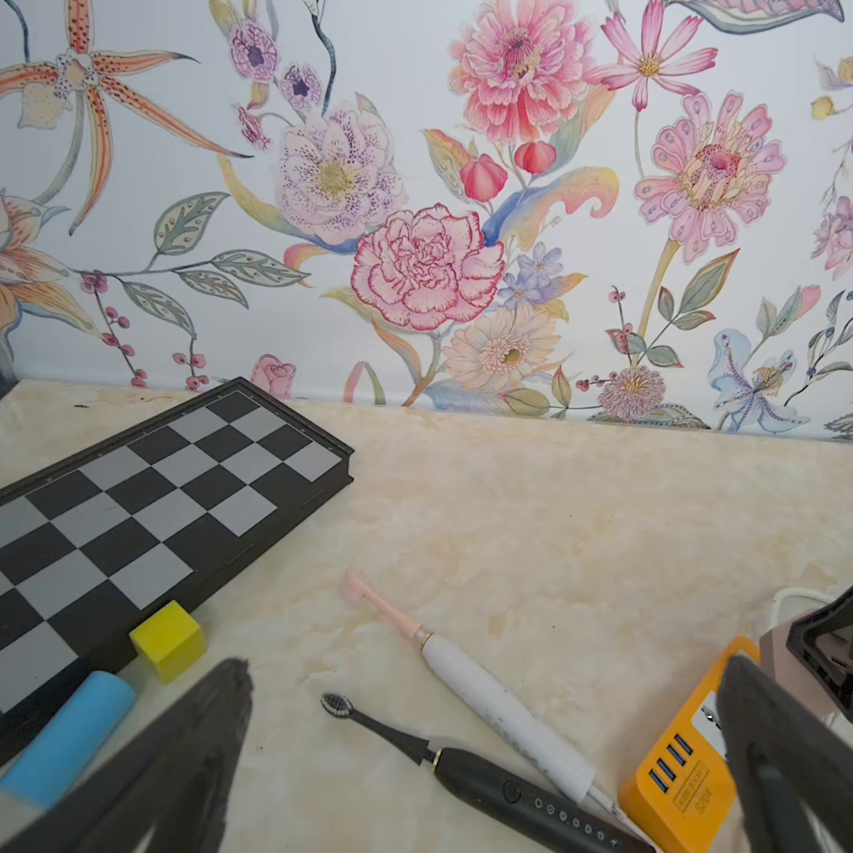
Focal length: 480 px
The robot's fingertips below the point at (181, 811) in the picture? no
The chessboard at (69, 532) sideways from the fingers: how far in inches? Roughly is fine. 12 inches to the left
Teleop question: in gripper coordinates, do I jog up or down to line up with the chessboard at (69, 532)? down
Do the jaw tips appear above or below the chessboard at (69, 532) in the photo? below
